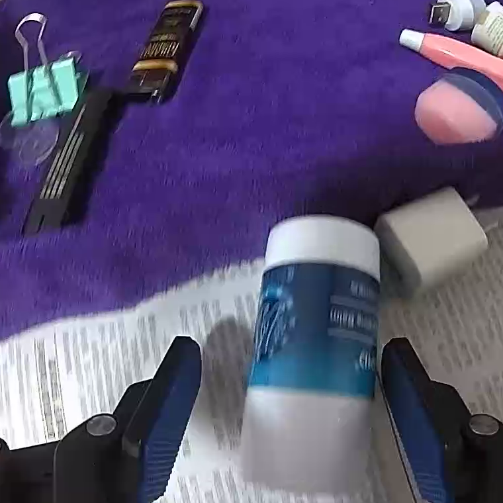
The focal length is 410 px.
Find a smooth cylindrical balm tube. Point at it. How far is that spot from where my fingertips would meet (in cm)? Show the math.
Where the fingertips would meet: pixel (288, 348), depth: about 13.1 cm
Smooth cylindrical balm tube: pixel (304, 432), depth: about 9.2 cm
Ahead = object depth - fingertip depth = 9.2 - 13.1 = -3.9 cm
Right of the fingertips: about 0.4 cm
Down from the fingertips: about 1.2 cm
Total distance = sqrt(ahead^2 + right^2 + down^2) = sqrt((-3.9)^2 + 0.4^2 + 1.2^2) = 4.1 cm
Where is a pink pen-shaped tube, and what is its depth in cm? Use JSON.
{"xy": [441, 49], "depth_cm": 17.4}
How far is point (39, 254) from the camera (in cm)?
11.0
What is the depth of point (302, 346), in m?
0.099
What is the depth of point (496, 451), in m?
0.065
